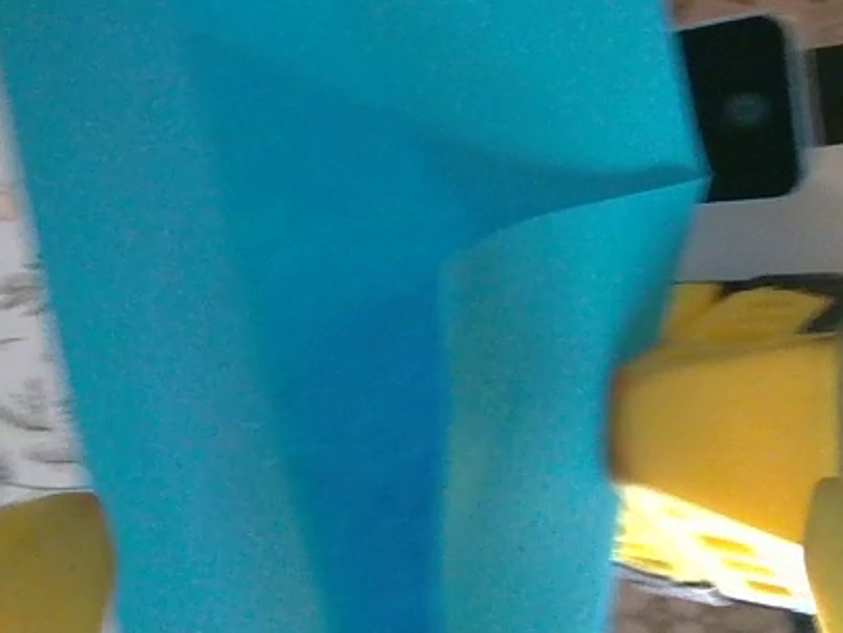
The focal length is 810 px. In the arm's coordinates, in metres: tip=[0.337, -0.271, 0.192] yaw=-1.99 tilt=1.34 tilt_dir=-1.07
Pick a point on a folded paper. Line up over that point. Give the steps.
Folded paper: at (331, 146)
Going straight down, the gripper lands at: (431, 526)
Gap right in the image ≈ -0.018 m
Gap up in the image ≈ 0.043 m
Image right, in the arm's axes = (cos(yaw), sin(yaw)) = (cos(-1.99), sin(-1.99)) = (-0.407, -0.913)
Image up, in the arm's axes = (-sin(yaw), cos(yaw)) = (0.913, -0.407)
Move = gap right × image right + gap up × image up = -0.018 × (-0.407, -0.913) + 0.043 × (0.913, -0.407) = (0.047, -0.001) m
New position = tip + move = (0.337, -0.271) + (0.047, -0.001) = (0.384, -0.272) m
Length of the move = √(0.047² + (-0.001)²) = 0.047 m
Lined up before the move (within 0.02 m)? 0.047 ≥ 0.02, so no
